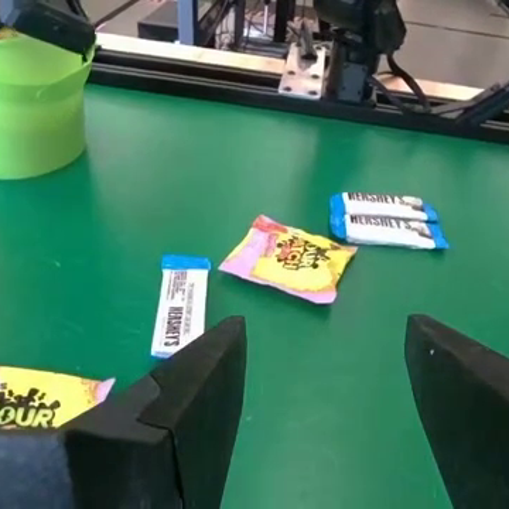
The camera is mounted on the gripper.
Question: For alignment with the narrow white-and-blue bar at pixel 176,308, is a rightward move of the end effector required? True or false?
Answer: false

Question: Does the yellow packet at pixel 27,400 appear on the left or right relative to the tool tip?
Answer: Left, as far as I can tell.

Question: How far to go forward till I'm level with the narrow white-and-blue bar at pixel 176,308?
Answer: Approximately 16.2 centimeters.

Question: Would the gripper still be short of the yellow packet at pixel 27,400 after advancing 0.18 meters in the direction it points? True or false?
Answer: false

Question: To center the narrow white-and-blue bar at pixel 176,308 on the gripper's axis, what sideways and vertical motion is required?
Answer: Move 8.2 centimeters left and 7.3 centimeters down.

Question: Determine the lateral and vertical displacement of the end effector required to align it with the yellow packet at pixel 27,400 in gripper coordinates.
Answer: Go 14.2 centimeters left and 9.0 centimeters down.

